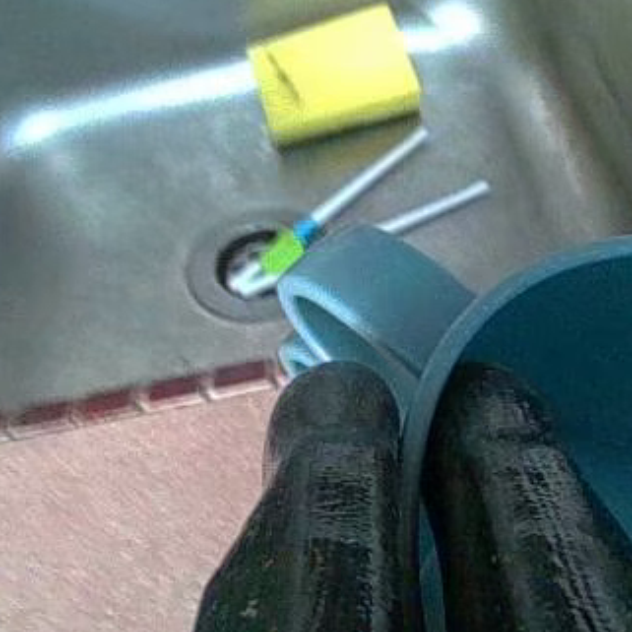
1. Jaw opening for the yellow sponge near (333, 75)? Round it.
9 cm
